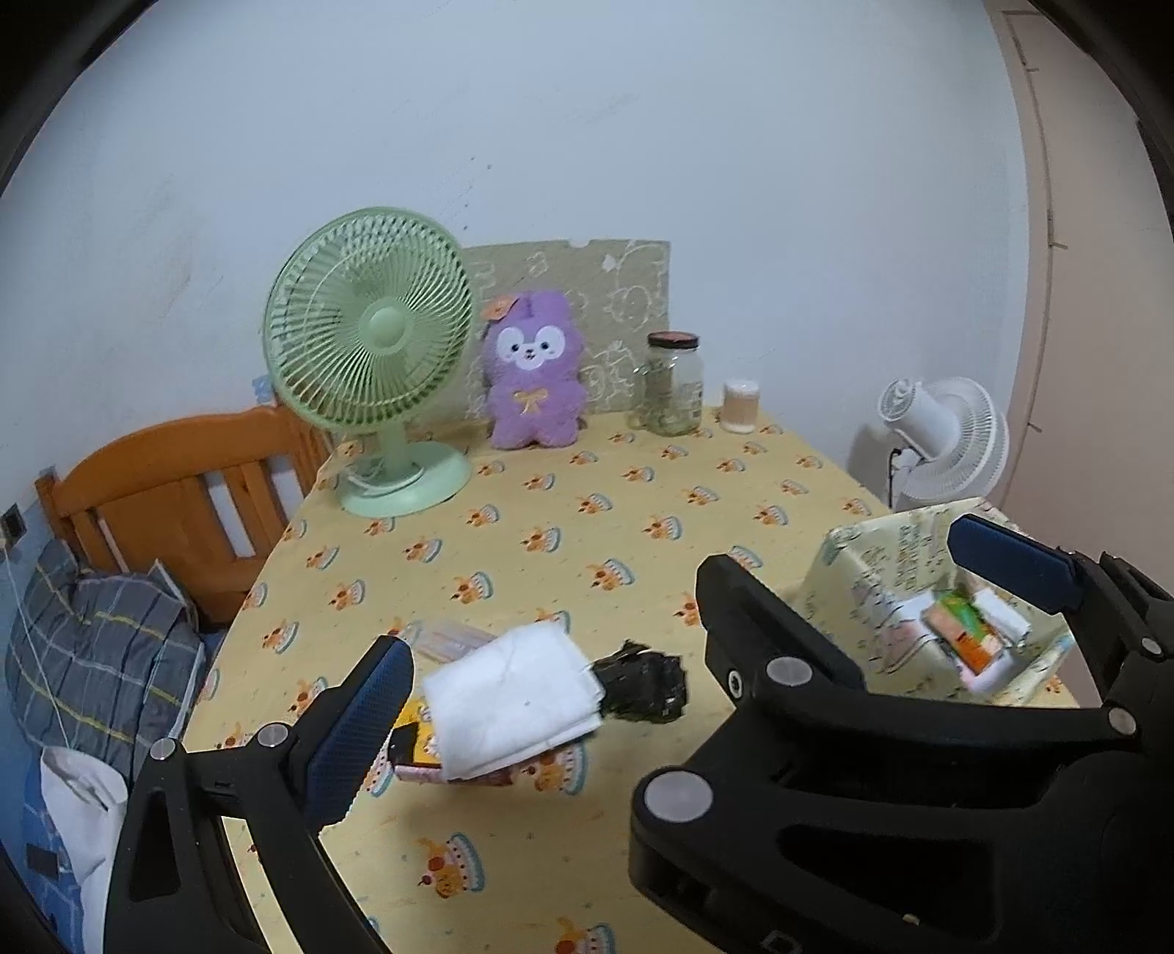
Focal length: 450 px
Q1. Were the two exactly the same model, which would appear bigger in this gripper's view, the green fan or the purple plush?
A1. The green fan

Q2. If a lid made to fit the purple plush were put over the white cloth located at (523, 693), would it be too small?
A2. No

